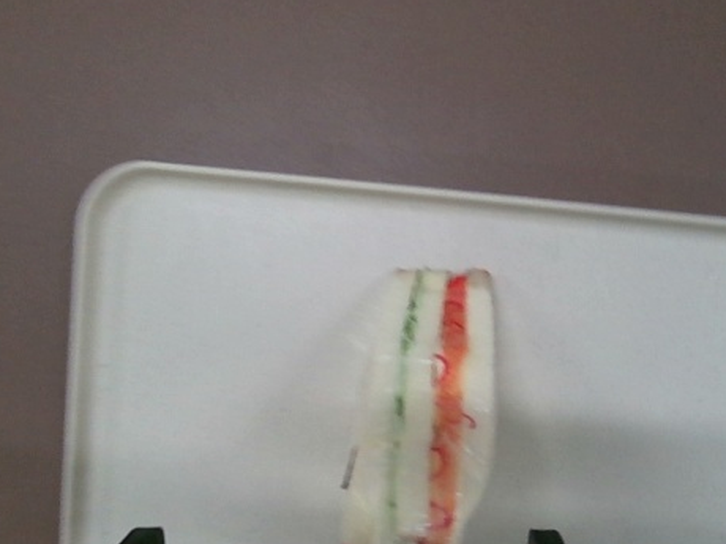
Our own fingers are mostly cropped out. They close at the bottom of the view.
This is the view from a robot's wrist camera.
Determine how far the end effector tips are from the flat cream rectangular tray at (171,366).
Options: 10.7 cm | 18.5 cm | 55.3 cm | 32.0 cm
18.5 cm
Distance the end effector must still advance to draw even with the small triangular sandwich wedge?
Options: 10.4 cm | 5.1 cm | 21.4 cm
10.4 cm
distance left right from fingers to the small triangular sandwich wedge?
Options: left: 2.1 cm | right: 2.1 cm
right: 2.1 cm
